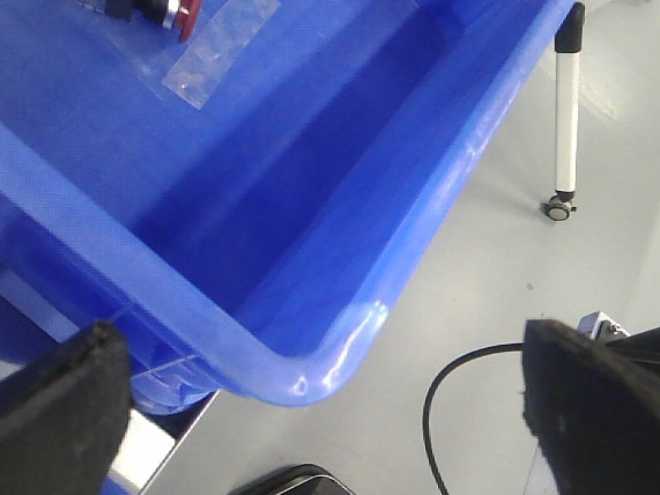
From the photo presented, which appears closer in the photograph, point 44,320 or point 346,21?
point 44,320

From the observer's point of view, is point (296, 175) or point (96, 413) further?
point (296, 175)

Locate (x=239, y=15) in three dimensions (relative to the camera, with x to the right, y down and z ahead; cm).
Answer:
(-6.4, -16.5, 40.3)

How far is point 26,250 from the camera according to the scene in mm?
206

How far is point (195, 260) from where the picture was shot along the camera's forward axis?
13.08 inches

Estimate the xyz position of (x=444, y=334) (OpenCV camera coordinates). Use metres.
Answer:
(0.247, 0.188, 1.239)

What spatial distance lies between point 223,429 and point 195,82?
762mm

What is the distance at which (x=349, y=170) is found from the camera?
1.337ft

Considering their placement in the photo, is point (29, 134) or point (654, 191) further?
point (654, 191)

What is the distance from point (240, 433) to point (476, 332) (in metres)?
0.57

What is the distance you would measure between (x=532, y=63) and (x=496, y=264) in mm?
1113

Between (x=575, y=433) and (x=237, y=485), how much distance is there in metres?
0.96

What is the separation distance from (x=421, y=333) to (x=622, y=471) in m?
1.15

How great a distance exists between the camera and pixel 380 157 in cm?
37.7

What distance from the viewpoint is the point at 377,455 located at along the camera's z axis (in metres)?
1.08

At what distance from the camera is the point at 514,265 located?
1.38 m

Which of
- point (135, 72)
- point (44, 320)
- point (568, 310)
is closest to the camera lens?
point (44, 320)

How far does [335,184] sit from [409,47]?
164mm

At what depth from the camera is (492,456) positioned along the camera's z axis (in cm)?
112.1

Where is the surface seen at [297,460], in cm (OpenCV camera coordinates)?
(-5.7, 37.7, 102.2)

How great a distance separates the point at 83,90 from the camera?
330 mm

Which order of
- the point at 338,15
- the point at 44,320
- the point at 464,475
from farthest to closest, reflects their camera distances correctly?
the point at 464,475 > the point at 338,15 > the point at 44,320

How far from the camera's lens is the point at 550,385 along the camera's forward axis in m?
0.10
